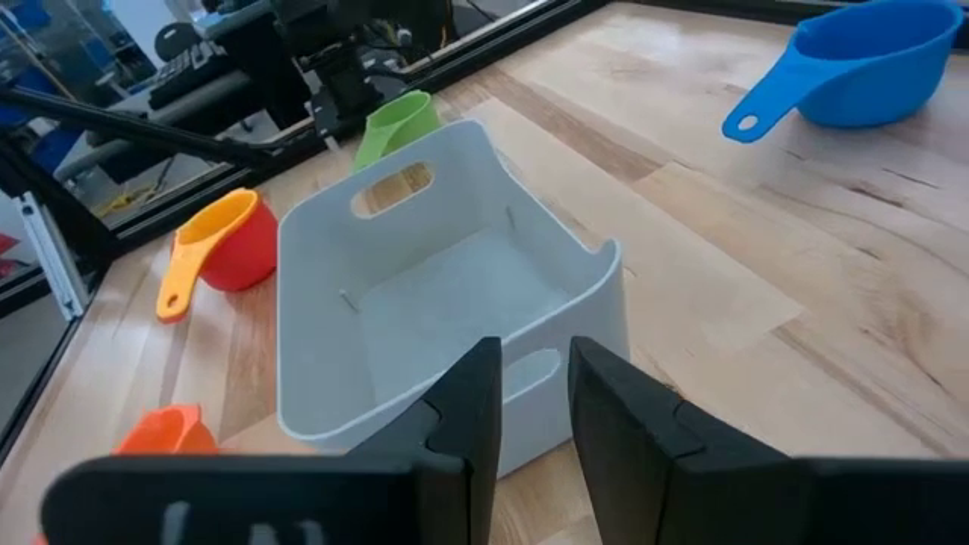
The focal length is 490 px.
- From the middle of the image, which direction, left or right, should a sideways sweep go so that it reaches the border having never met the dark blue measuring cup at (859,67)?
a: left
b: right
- a
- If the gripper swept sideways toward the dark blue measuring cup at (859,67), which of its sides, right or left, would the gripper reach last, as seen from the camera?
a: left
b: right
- b
